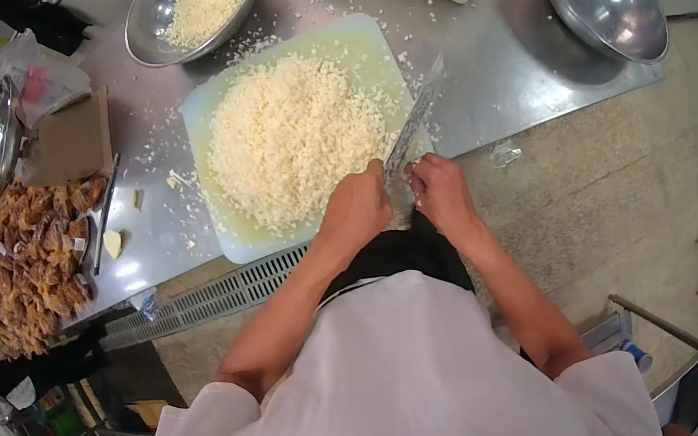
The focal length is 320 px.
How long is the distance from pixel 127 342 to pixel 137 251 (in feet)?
6.124

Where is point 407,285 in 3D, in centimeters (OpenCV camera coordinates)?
(7.4, 8.6, 39.8)

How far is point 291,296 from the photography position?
0.357 meters

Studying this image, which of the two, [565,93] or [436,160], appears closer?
[436,160]

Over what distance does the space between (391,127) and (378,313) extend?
28.5cm

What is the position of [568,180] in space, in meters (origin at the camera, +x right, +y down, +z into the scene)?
(1.083, -0.192, 1.305)

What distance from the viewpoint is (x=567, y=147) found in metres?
1.313

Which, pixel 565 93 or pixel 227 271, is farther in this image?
pixel 227 271

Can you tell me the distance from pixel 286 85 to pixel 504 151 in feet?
4.032

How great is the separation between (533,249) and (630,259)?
747mm

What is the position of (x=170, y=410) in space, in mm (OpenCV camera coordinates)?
(-207, 218, 275)

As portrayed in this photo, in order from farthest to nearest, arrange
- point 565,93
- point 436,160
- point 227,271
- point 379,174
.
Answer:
point 227,271, point 565,93, point 436,160, point 379,174

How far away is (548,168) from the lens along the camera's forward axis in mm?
1320

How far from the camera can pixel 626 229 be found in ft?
4.218

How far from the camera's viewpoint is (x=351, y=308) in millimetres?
368

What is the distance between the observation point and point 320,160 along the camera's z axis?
1.571ft

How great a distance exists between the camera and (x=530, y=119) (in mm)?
478

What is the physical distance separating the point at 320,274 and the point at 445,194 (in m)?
0.184

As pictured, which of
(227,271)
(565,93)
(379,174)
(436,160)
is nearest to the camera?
(379,174)

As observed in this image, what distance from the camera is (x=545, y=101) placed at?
47.0cm

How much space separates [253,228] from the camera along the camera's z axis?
20.71 inches

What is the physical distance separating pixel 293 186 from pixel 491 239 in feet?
0.979
